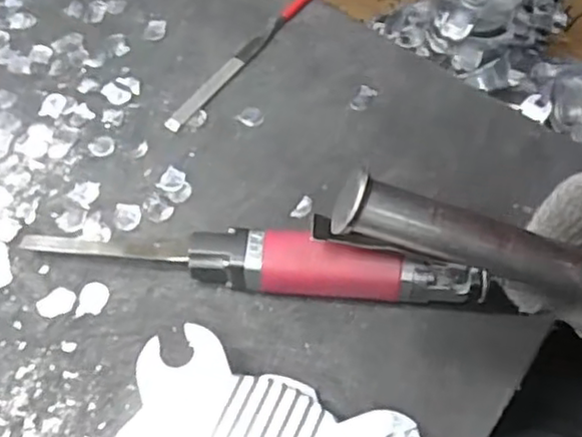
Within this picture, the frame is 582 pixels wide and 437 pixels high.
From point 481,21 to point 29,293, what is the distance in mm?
760

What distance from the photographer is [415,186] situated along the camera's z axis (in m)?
0.408

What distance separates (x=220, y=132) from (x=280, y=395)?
183 millimetres

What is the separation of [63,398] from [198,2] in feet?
0.927

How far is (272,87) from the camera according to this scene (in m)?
0.447

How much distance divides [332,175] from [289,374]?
123 millimetres

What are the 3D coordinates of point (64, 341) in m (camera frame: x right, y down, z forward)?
(-0.118, 0.064, 0.364)

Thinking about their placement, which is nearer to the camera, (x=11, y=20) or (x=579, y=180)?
(x=579, y=180)

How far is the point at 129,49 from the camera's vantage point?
1.517 ft

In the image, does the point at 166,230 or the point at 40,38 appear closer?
the point at 166,230

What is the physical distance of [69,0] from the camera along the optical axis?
1.602 feet

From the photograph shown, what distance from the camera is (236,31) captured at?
471 millimetres

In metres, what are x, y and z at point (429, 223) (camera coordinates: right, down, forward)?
(0.050, 0.002, 0.244)

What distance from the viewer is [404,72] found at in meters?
0.450

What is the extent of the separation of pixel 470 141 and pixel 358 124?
70 millimetres

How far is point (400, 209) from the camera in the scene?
0.243m

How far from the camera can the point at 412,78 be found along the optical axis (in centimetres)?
44.7

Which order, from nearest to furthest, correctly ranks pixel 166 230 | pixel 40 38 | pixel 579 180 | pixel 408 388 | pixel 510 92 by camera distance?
1. pixel 579 180
2. pixel 408 388
3. pixel 166 230
4. pixel 40 38
5. pixel 510 92

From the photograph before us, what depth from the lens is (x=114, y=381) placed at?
354 mm

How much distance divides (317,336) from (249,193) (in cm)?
9.7

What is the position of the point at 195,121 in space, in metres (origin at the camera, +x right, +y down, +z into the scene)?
(-0.060, -0.061, 0.432)

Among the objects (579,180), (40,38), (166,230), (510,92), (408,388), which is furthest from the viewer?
(510,92)

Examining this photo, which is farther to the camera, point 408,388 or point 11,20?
point 11,20
